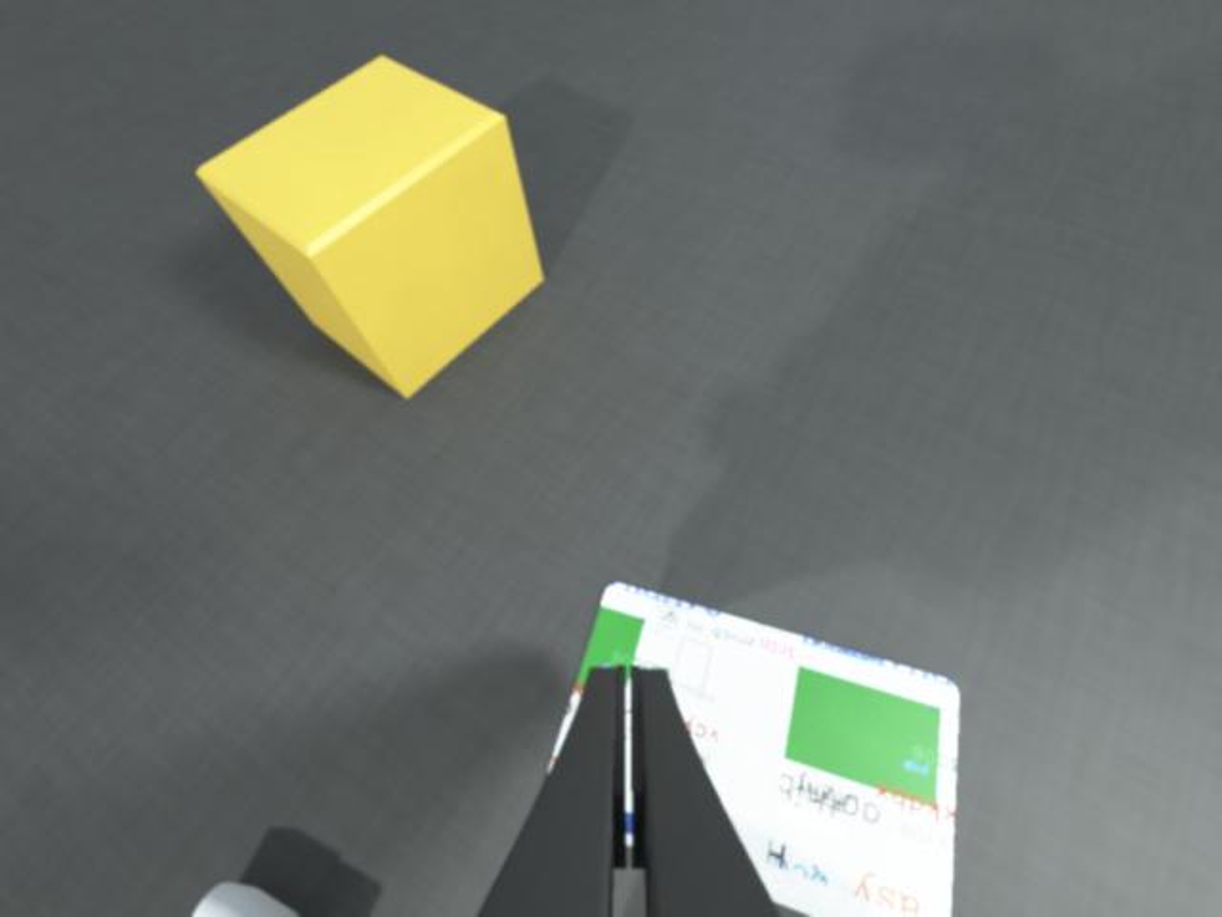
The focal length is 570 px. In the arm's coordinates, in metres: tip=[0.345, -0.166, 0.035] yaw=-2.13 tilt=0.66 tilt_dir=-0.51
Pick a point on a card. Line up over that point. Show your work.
Card: pixel (804, 753)
Going straight down, the gripper lands at: (632, 703)
Offset right in the image ~ 0.039 m
Offset up in the image ~ -0.010 m
Image right, in the arm's axes = (cos(yaw), sin(yaw)) = (cos(-2.13), sin(-2.13)) = (-0.531, -0.848)
Image up, in the arm's axes = (-sin(yaw), cos(yaw)) = (0.848, -0.531)
Move = offset right * image right + offset up * image up = 0.039 * (-0.531, -0.848) + (-0.010) * (0.848, -0.531) = (-0.029, -0.028) m
Target = tip + move = (0.345, -0.166) + (-0.029, -0.028) = (0.316, -0.194) m
Distance to move = sqrt((-0.029)**2 + (-0.028)**2) = 0.040 m
Lined up already (within 0.02 m)? 0.040 >= 0.02, so no
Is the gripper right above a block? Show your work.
Block: pixel (386, 216)
Going straight down, the gripper lands at: (632, 703)
Offset right in the image ~ -0.057 m
Offset up in the image ~ 0.106 m
Image right, in the arm's axes = (cos(yaw), sin(yaw)) = (cos(-2.13), sin(-2.13)) = (-0.531, -0.848)
Image up, in the arm's axes = (-sin(yaw), cos(yaw)) = (0.848, -0.531)
Move = offset right * image right + offset up * image up = -0.057 * (-0.531, -0.848) + 0.106 * (0.848, -0.531) = (0.120, -0.008) m
Target = tip + move = (0.345, -0.166) + (0.120, -0.008) = (0.465, -0.174) m
Distance to move = sqrt(0.120**2 + (-0.008)**2) = 0.120 m
Lined up (within 0.02 m)? 0.120 >= 0.02, so no
